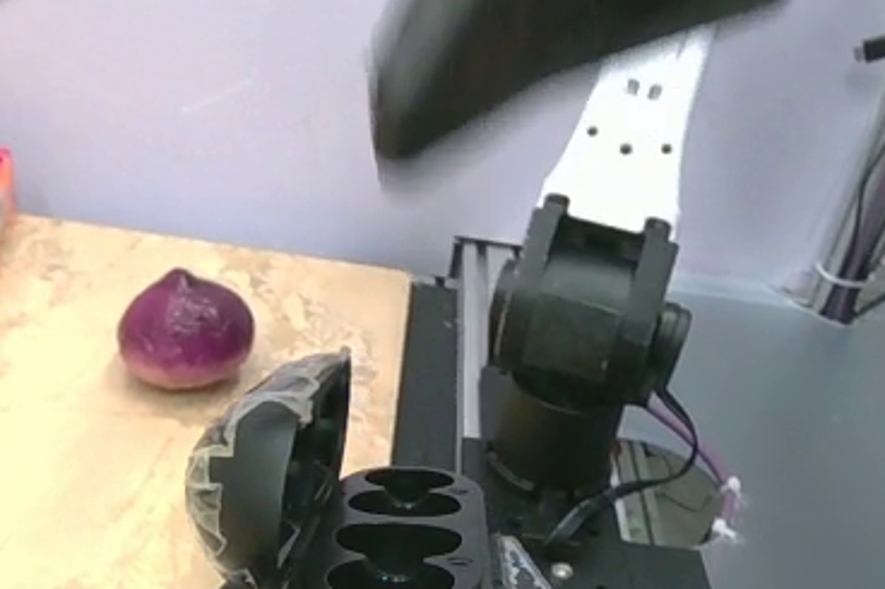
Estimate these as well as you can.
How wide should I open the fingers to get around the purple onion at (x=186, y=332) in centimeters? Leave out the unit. 7
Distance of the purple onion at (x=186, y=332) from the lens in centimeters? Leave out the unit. 51
